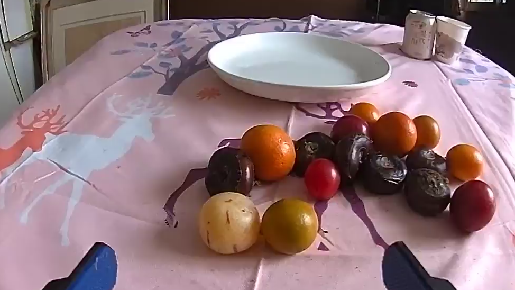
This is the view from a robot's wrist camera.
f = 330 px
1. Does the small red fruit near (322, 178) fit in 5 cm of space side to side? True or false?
true
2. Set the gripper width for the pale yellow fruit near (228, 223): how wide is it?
~3.9 cm
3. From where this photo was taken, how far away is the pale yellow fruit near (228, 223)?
~19.8 cm
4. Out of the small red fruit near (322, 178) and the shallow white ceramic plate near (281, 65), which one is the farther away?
the shallow white ceramic plate
